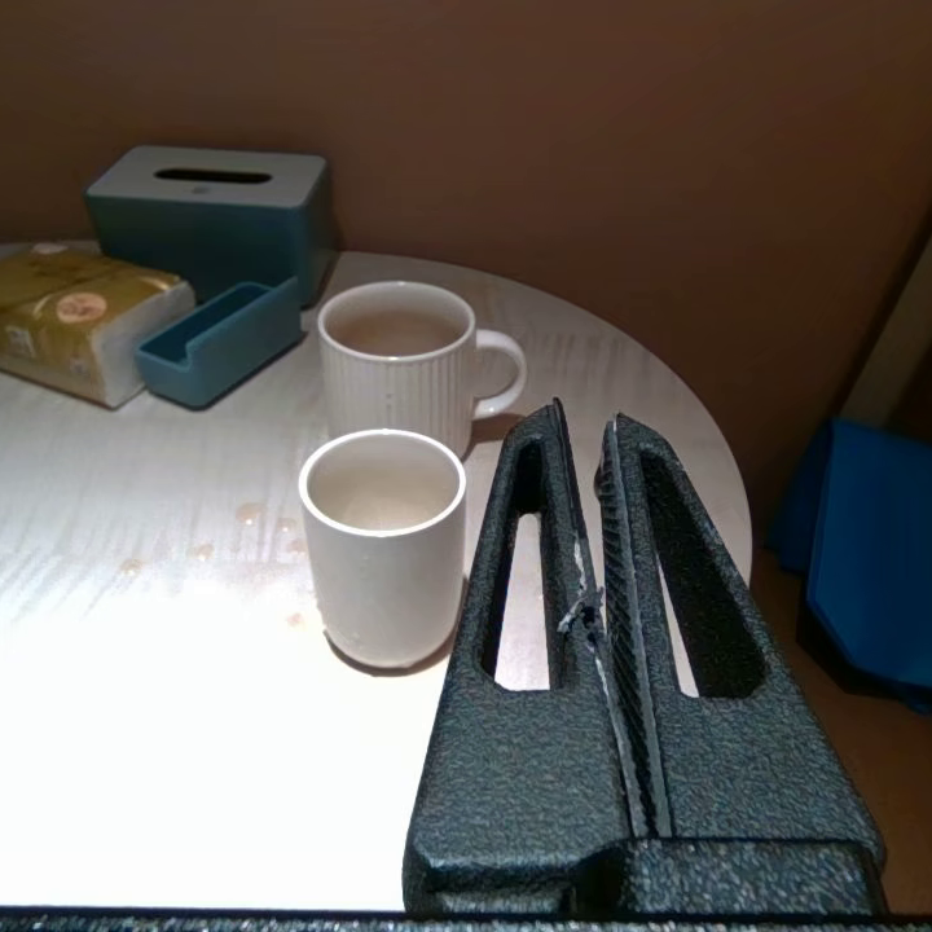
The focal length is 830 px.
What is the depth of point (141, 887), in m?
0.330
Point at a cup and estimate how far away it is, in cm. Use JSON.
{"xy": [378, 332], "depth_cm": 54.1}
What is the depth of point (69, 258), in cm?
60.1
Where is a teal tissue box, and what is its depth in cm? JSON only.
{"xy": [218, 215], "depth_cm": 63.1}
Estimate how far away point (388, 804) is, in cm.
36.4
